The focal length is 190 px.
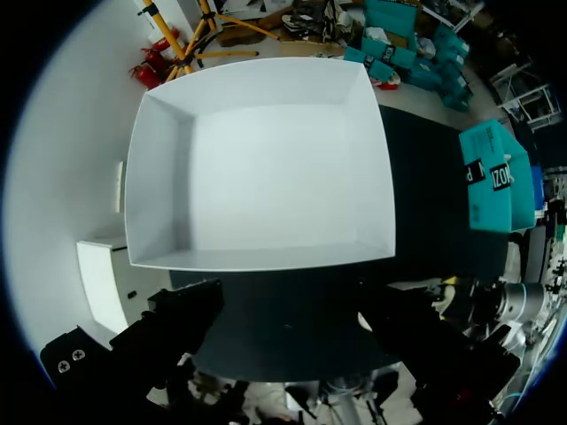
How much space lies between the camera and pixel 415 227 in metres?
0.348

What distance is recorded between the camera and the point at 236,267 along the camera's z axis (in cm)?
21.4

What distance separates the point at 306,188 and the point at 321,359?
0.399 meters

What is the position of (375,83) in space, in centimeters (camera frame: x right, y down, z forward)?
(64.1, -99.4, 101.6)

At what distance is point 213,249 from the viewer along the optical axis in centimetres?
34.5

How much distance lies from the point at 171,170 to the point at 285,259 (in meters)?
0.301

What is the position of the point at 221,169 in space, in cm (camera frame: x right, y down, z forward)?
(-13.2, -9.4, 34.1)

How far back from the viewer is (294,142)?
0.341 m

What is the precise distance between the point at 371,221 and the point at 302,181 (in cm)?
14.5

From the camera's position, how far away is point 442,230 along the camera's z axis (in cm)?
34.8

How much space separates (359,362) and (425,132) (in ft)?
2.019

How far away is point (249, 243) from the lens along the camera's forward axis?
0.345 m

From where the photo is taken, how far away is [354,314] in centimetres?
34.8

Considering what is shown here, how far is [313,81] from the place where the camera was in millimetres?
260

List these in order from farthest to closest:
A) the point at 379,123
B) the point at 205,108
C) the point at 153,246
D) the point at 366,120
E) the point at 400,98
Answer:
the point at 400,98 > the point at 205,108 > the point at 153,246 > the point at 366,120 > the point at 379,123

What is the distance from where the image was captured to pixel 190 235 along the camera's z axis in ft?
1.127

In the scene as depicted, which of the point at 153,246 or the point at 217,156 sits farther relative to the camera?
the point at 217,156

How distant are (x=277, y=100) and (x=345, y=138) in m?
0.158

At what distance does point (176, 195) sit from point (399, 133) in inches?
20.10

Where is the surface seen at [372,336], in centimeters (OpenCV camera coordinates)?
(20.1, 28.6, 35.0)

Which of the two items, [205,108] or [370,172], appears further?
[205,108]

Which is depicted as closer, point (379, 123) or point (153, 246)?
point (379, 123)

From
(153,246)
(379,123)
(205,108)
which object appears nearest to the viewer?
(379,123)
